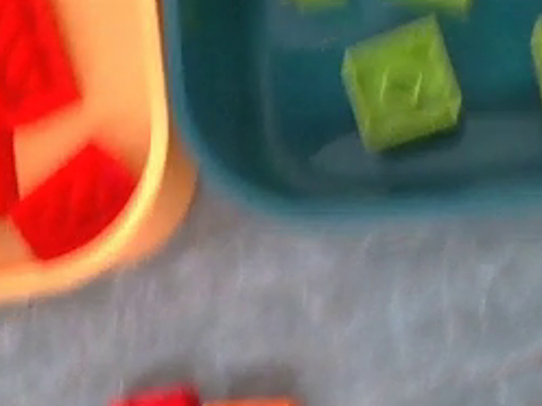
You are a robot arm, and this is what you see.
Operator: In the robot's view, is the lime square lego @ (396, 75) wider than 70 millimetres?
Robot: no
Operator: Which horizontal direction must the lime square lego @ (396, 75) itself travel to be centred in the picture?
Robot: left
